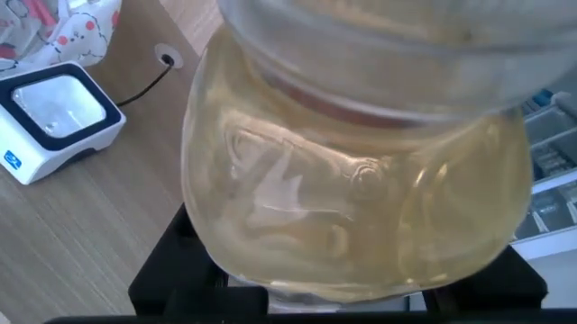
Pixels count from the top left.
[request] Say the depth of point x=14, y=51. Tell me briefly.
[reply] The distance from the camera to point x=14, y=51 is 35.4 centimeters.
